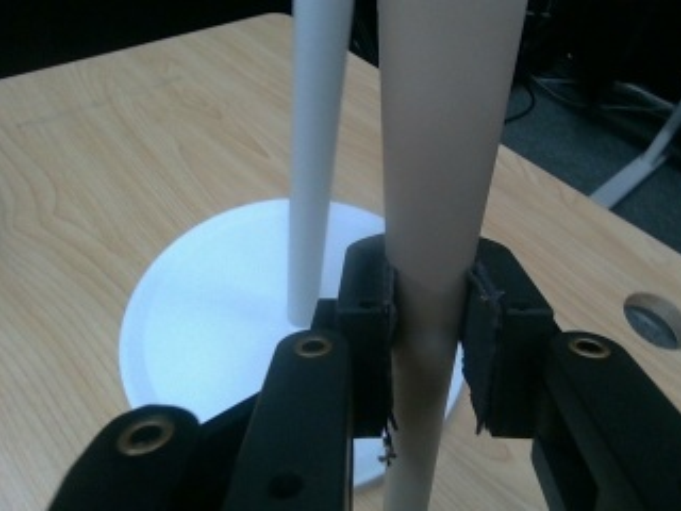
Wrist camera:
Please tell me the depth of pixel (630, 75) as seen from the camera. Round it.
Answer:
approx. 70 inches
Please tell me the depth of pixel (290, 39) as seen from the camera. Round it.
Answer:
approx. 22 inches
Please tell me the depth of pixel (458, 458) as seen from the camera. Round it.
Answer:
approx. 10 inches
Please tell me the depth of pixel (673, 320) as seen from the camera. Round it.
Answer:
approx. 13 inches
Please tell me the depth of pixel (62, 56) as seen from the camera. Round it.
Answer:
approx. 51 inches
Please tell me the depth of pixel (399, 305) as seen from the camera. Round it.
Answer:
approx. 4 inches
